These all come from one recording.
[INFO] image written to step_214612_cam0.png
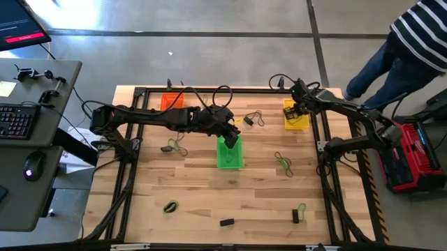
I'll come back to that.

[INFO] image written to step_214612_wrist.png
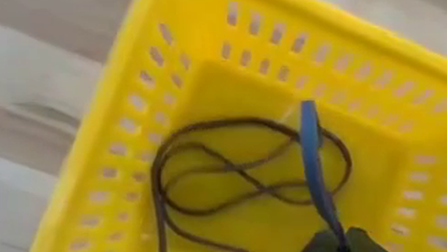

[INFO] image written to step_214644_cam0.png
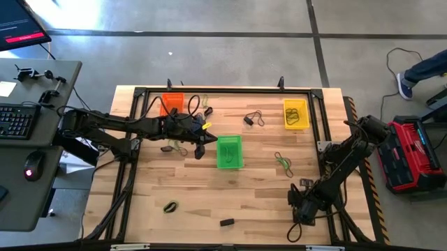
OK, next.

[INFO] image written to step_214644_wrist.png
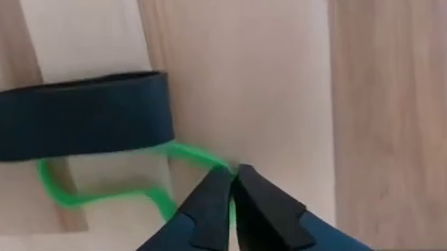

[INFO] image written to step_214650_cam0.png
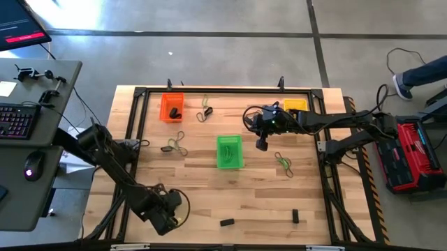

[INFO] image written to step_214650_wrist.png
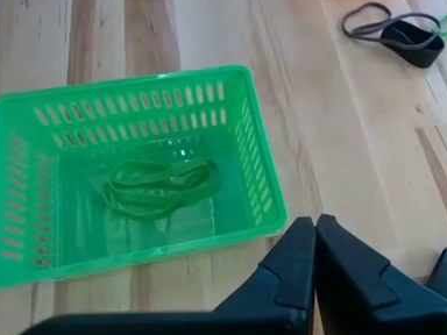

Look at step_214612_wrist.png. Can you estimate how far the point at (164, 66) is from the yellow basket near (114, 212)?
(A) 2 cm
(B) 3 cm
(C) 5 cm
(C) 5 cm
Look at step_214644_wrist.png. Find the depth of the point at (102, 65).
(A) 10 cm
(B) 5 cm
(A) 10 cm
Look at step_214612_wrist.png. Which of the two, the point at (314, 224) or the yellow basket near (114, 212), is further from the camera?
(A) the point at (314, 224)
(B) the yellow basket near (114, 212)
(A) the point at (314, 224)
